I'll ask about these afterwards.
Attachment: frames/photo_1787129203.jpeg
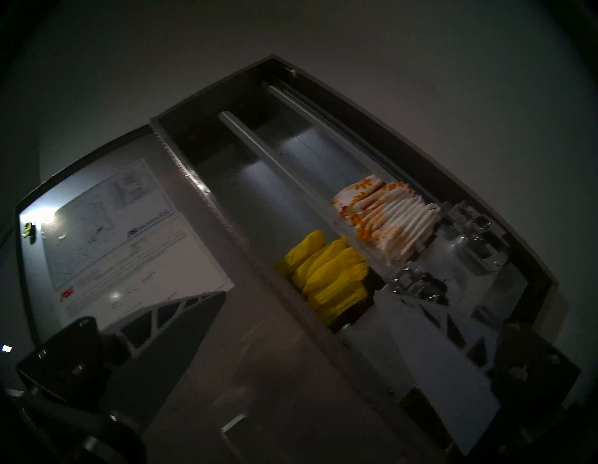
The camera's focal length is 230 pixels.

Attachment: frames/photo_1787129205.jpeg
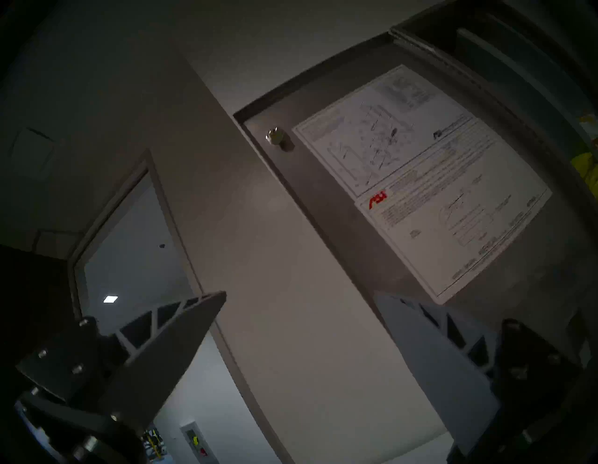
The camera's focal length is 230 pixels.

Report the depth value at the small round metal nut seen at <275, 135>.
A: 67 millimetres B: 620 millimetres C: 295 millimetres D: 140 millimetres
C
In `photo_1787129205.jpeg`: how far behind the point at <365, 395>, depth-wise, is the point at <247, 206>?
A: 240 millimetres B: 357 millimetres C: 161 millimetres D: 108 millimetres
A
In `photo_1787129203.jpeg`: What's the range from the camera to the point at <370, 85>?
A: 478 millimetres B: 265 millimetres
A
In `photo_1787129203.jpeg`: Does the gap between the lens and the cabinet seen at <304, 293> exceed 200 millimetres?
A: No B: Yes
B
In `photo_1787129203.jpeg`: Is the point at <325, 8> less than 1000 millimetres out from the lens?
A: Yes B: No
A
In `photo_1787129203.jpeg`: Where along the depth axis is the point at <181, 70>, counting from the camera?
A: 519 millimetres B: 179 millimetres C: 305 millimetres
A
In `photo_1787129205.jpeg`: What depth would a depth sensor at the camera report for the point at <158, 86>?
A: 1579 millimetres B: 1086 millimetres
B
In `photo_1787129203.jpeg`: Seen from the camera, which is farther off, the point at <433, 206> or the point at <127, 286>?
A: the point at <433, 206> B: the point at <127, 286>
A
